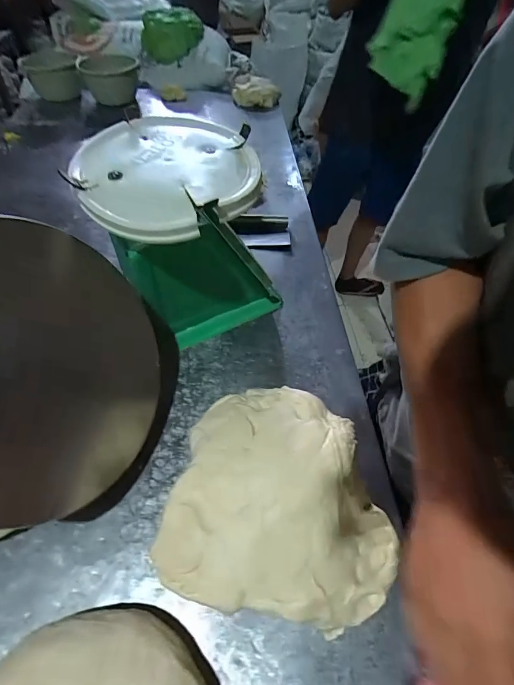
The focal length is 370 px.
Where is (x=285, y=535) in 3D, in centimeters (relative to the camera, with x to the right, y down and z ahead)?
(2.9, 19.6, 37.4)

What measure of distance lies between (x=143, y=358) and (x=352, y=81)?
0.912 meters

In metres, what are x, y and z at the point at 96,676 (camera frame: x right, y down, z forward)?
(-0.134, 0.280, 0.309)

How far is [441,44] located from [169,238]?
2.553 feet

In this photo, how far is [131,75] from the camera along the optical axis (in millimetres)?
1221

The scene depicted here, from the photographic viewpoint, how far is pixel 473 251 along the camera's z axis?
0.873ft

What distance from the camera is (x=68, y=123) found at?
1120 mm

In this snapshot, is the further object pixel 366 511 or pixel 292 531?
pixel 366 511

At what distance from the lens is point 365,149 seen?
4.287 ft

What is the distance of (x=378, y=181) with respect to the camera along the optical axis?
1.486 meters

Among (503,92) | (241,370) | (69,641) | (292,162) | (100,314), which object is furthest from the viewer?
(292,162)

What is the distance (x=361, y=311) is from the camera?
1.820 meters

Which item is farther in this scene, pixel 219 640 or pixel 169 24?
pixel 169 24

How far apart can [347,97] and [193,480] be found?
1.118 metres

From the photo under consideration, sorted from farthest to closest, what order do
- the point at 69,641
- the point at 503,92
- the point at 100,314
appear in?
the point at 100,314 → the point at 69,641 → the point at 503,92

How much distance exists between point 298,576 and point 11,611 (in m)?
0.315

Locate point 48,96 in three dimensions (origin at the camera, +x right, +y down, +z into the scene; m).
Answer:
(-0.758, -0.896, 1.340)

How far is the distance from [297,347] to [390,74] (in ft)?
2.107

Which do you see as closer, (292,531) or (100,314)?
(292,531)

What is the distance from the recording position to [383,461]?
54.8 cm

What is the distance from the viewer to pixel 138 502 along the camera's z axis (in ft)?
1.533

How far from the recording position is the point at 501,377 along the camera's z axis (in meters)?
0.270

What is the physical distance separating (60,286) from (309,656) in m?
0.687
